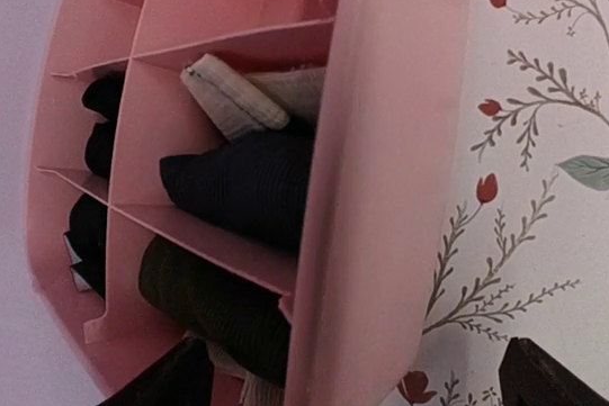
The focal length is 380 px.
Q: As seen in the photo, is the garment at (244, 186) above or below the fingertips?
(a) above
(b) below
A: a
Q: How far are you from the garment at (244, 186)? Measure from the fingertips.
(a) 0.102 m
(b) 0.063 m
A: b
